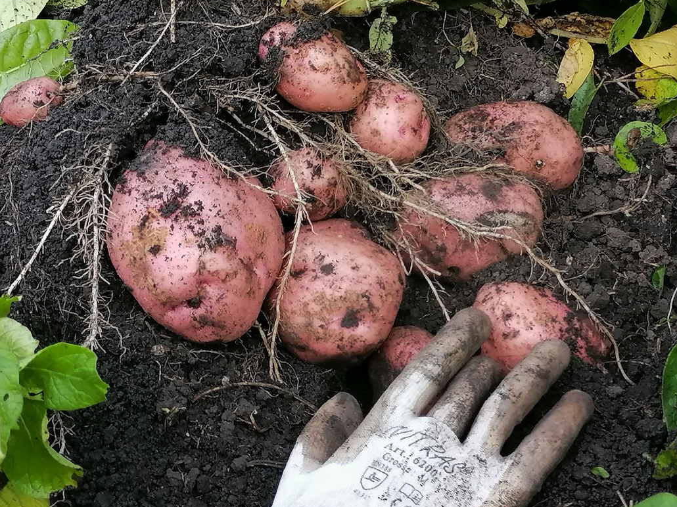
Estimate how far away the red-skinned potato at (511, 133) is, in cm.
51.0
